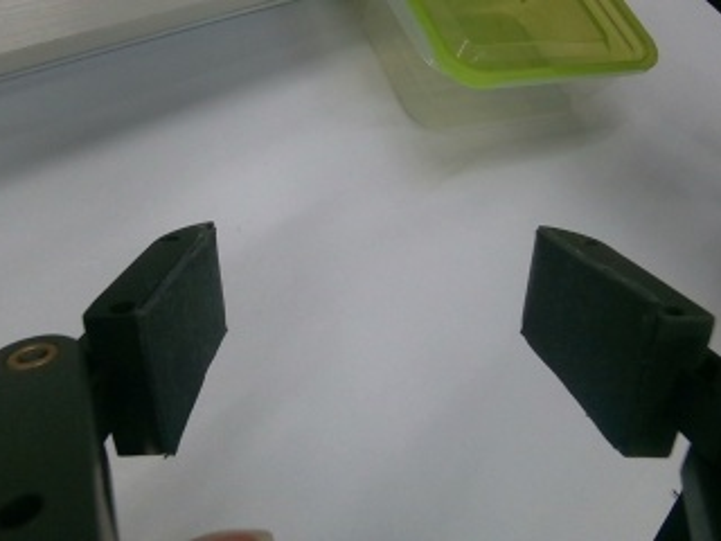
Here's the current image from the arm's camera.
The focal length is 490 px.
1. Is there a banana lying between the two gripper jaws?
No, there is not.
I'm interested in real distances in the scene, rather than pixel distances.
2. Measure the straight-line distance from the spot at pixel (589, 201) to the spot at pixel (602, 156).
4.1 cm
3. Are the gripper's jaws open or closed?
The gripper's jaws are open.
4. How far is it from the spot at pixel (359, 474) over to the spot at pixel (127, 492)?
7.7 cm
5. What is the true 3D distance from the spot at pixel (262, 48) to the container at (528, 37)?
13.2 cm
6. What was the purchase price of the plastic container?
The price of the container cannot be determined from the photo.
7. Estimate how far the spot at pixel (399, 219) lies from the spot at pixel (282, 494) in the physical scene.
12.7 cm
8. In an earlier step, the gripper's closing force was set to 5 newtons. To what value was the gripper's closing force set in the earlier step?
The closing force was set to 5 newtons.
